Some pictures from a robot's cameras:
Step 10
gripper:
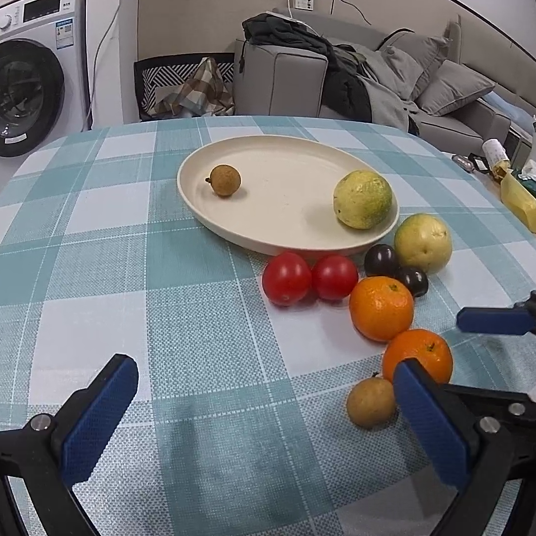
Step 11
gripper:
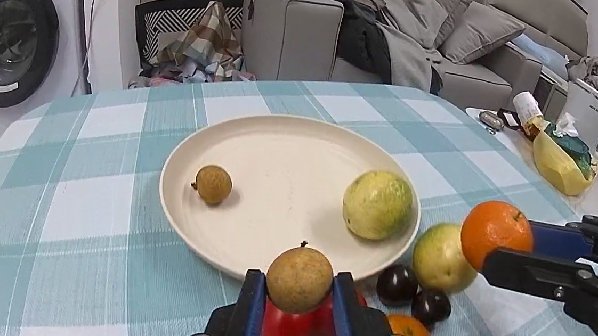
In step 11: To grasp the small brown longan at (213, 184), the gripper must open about 0.029 metres.
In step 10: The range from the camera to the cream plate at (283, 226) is 0.245 metres.
